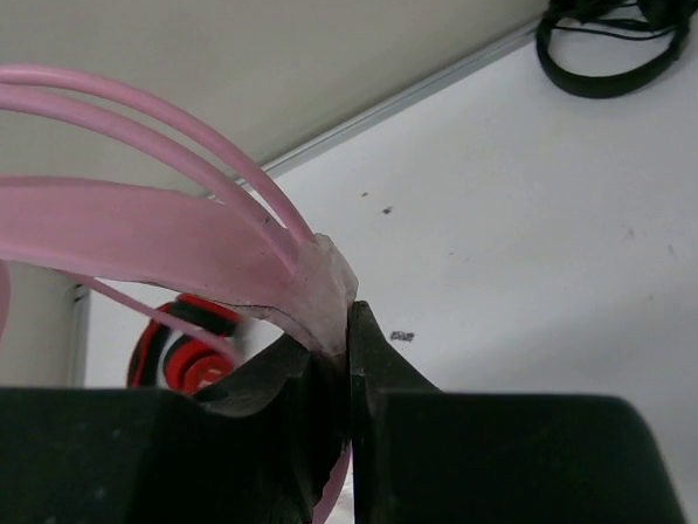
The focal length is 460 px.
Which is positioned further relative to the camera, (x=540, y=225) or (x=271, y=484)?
(x=540, y=225)

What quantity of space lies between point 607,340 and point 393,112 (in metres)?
0.414

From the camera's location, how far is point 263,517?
6.1cm

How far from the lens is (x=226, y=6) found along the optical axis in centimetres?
51.3

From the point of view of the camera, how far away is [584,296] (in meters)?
0.456

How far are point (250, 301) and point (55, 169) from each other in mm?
726

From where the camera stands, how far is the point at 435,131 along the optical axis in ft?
2.013

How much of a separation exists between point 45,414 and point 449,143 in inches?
23.87

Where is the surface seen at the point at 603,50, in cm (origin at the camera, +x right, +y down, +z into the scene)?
(30.8, -25.5, 53.9)

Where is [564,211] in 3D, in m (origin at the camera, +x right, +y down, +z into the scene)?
(0.235, -0.056, 0.495)

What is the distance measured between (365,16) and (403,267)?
313 mm

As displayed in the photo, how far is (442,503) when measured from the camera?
2.9cm

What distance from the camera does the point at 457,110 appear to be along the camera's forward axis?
609 millimetres

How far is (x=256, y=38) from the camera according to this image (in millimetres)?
555

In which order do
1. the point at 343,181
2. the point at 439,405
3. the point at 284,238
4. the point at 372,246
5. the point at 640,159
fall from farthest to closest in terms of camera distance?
the point at 343,181
the point at 372,246
the point at 640,159
the point at 284,238
the point at 439,405

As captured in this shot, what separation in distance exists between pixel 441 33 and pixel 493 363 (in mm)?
429

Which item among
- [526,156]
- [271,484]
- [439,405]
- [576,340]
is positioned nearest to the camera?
[439,405]

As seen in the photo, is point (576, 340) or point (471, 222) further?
point (471, 222)

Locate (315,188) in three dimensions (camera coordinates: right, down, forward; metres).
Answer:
(-0.050, -0.108, 0.676)

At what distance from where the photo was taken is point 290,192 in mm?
696

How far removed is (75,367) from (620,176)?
871 millimetres

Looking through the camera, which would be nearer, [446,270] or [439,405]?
[439,405]

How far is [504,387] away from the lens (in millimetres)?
461
